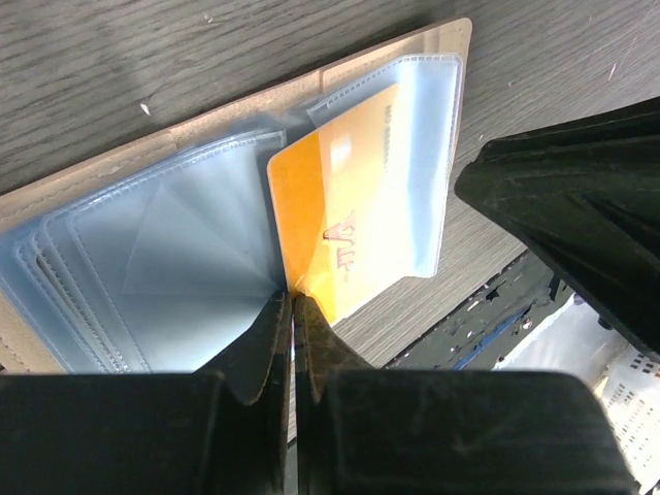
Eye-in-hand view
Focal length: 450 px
distance from camera to the yellow card @ (345, 196) (metres): 0.14
measured depth of the spot at (98, 355) (metres): 0.11
camera-to-spot at (651, 24) distance (metres): 0.25
the spot at (595, 30) depth (from camera) (metres): 0.22
the spot at (641, 303) depth beyond the spot at (151, 225) (metres): 0.03
the spot at (316, 75) depth from viewpoint (metres): 0.12
